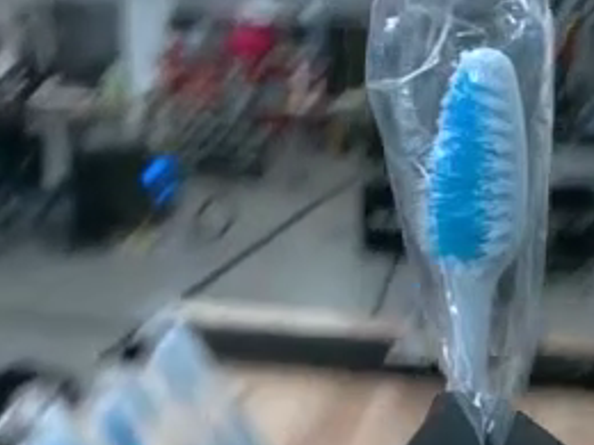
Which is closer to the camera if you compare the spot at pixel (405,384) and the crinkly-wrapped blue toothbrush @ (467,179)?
crinkly-wrapped blue toothbrush @ (467,179)
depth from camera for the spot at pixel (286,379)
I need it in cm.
71.0
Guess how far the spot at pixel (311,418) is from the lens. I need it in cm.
63.3
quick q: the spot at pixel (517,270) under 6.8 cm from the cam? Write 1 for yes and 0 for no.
0
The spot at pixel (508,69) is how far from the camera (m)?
0.107
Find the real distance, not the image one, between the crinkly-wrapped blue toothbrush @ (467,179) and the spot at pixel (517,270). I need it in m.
0.015
